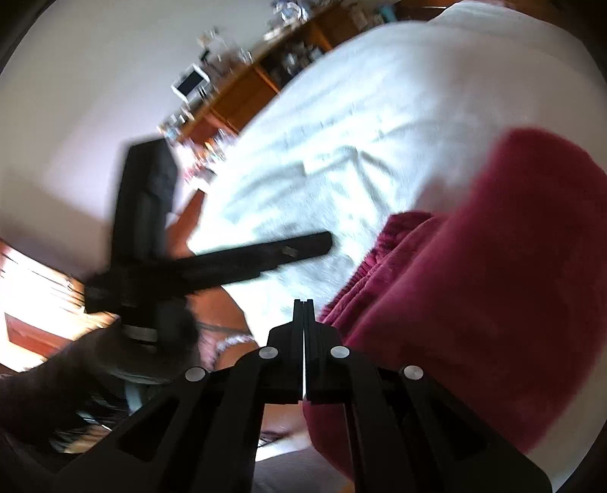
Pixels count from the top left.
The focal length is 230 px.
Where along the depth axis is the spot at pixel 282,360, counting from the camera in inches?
3.1 inches.

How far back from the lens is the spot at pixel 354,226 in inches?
The depth is 12.1 inches.

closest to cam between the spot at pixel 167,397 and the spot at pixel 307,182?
Looks like the spot at pixel 167,397.

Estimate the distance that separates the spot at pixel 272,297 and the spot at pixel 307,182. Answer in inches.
Estimated: 7.7 inches.

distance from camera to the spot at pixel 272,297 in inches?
Roughly 14.0 inches.

